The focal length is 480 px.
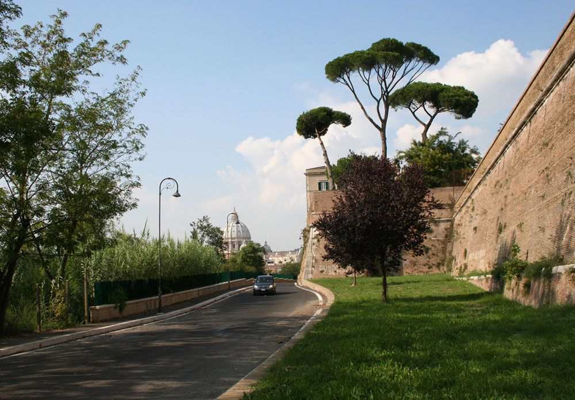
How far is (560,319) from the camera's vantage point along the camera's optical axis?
8.98 m

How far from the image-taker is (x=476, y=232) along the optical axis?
84.9 ft

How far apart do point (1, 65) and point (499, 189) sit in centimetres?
1919

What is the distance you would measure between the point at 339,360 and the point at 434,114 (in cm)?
4732

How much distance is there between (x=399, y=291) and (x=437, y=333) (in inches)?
559

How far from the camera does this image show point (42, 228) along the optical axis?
48.5 feet

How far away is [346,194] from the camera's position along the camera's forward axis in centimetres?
1917

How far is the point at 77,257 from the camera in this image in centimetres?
1930

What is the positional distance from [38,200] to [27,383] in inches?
329

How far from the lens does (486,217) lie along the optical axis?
23.7 m

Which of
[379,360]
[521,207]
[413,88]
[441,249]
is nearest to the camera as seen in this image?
[379,360]

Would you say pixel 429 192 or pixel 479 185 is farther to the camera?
pixel 479 185

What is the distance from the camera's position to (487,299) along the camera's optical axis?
15625 millimetres

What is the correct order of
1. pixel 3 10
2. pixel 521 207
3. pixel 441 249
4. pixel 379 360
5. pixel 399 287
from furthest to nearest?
pixel 441 249, pixel 399 287, pixel 521 207, pixel 3 10, pixel 379 360

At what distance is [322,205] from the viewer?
4769 centimetres

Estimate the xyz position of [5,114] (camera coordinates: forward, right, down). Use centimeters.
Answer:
(1255, -737, -225)

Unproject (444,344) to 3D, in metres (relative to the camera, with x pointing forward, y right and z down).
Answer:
(8.62, 2.81, 2.60)

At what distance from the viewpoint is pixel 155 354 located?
34.1 feet

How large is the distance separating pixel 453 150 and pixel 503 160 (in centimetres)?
3269

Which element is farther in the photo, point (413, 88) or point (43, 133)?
point (413, 88)

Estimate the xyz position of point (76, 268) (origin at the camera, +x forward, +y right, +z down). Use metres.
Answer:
(19.48, -8.55, 2.77)

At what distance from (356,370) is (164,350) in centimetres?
552
